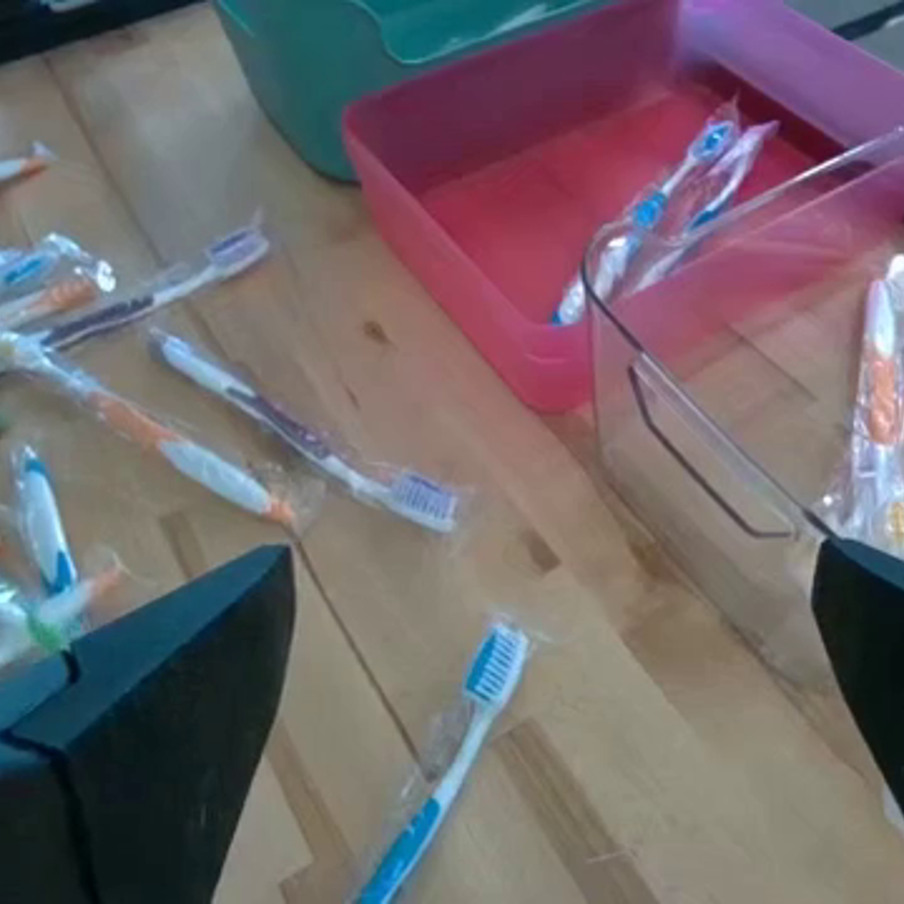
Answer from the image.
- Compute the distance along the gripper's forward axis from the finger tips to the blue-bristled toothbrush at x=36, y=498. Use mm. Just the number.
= 215
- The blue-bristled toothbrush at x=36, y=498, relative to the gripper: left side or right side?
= left
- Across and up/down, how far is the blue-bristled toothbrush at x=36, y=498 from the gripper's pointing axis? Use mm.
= 204 left, 85 down
